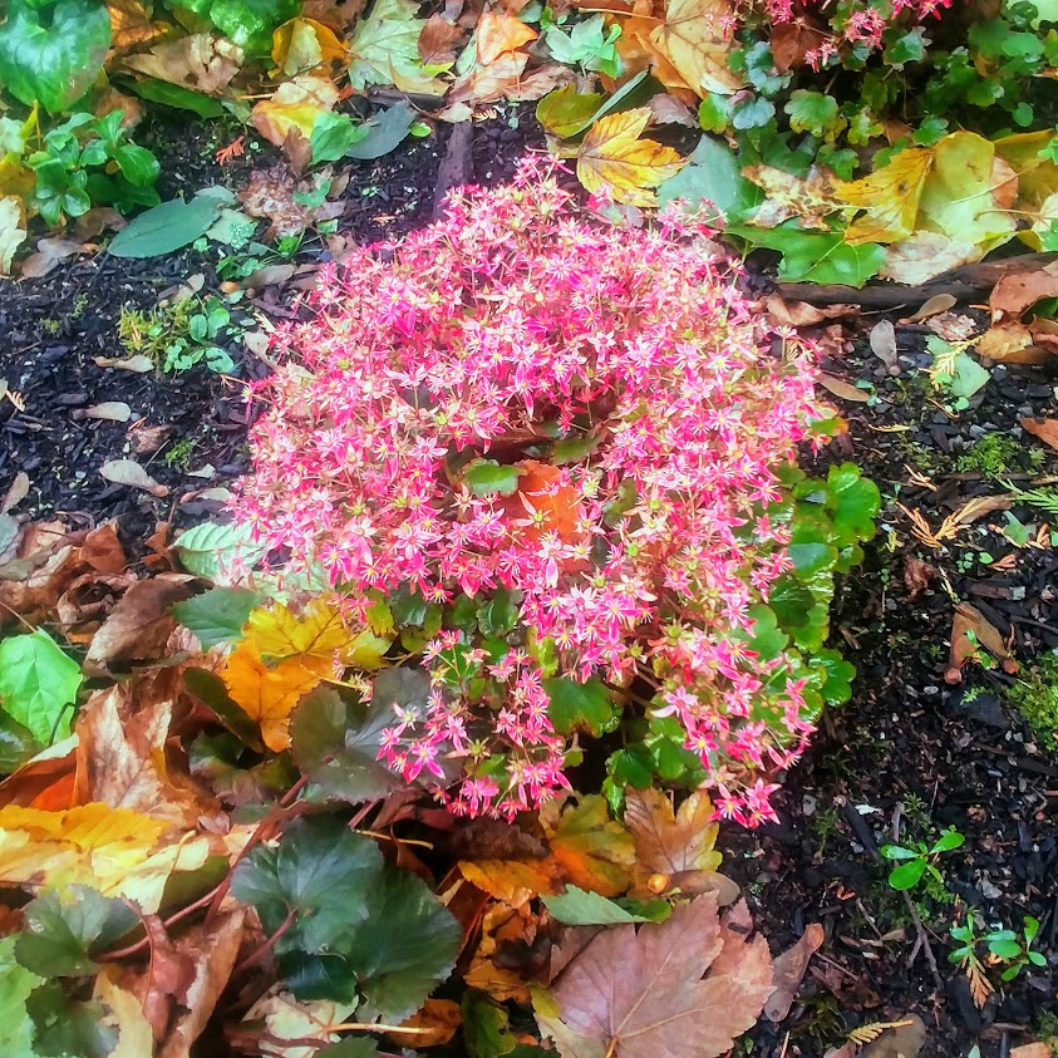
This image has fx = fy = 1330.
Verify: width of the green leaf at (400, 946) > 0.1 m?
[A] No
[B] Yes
[A] No
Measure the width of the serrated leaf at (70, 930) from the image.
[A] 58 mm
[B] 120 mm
[A] 58 mm
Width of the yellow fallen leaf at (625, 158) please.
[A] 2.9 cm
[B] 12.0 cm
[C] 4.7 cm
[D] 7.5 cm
[D] 7.5 cm
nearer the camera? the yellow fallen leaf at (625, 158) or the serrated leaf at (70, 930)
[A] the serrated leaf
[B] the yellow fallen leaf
[A] the serrated leaf
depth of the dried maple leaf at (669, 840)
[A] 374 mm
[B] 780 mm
[B] 780 mm
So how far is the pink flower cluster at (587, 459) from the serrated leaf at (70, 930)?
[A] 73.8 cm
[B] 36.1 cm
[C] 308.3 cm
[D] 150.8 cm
[B] 36.1 cm
